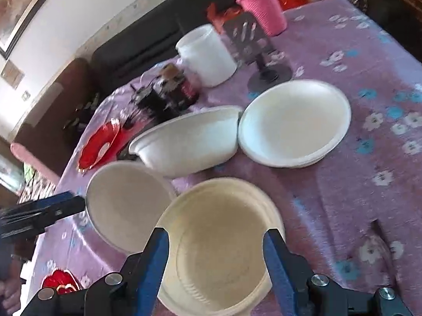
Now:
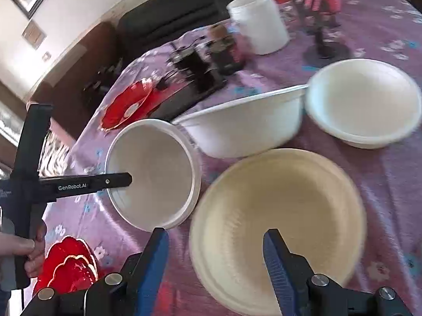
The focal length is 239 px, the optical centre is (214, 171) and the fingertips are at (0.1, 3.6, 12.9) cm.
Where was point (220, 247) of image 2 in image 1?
[175, 269]
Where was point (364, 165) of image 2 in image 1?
[297, 183]
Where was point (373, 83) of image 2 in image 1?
[302, 104]
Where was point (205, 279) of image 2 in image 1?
[163, 297]
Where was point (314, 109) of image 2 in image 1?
[244, 139]
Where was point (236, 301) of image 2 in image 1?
[194, 313]
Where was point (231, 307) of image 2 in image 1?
out of view
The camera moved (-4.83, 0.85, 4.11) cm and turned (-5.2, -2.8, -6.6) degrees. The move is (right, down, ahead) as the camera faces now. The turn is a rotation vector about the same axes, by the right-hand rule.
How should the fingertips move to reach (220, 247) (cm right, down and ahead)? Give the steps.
In image 1: (175, 269)
Lens distortion: too large to triangulate
Depth by eye ~ 21.6 cm
Right of the camera ~ 0.6 cm
Down from the camera ~ 7.1 cm
From the fingertips = (right, down, depth) - fingertips = (0.6, 7.1, 21.6) - (0.1, 3.6, 12.9) = (0.5, 3.5, 8.7) cm
Would closing now pinch that exact spot? no
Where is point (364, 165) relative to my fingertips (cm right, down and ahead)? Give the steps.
In image 1: (297, 183)
Lens distortion: too large to triangulate
Depth by eye ~ 20.7 cm
Right of the camera ~ 15.2 cm
Down from the camera ~ -0.6 cm
From the fingertips = (right, down, depth) - fingertips = (15.2, -0.6, 20.7) - (0.1, 3.6, 12.9) = (15.1, -4.2, 7.8) cm
Would closing now pinch that exact spot? no
